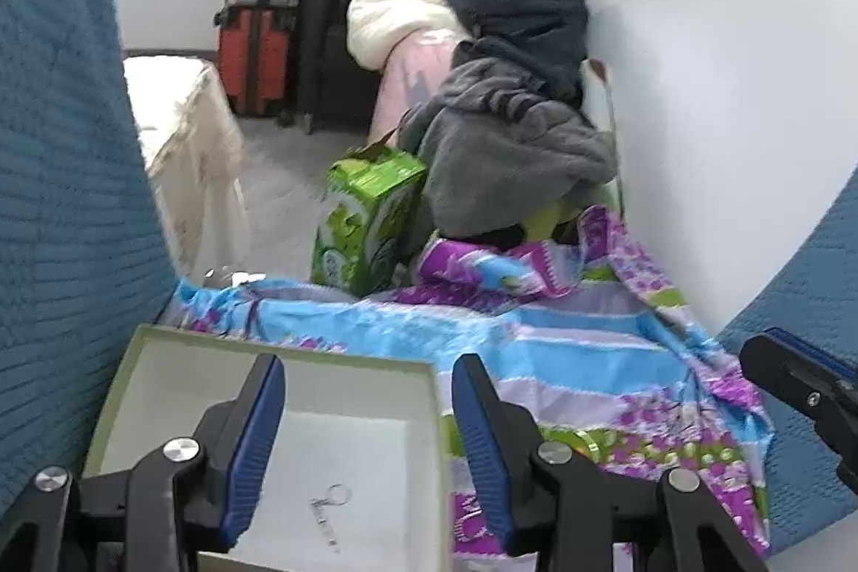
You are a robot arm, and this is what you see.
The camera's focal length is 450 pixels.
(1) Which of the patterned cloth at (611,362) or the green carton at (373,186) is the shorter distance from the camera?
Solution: The patterned cloth
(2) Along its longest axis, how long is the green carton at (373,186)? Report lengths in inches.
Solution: Approximately 12.0 inches
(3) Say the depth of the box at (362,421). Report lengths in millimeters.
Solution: Approximately 407 millimeters
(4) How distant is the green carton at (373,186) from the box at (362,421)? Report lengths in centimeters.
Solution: Approximately 48.8 centimeters
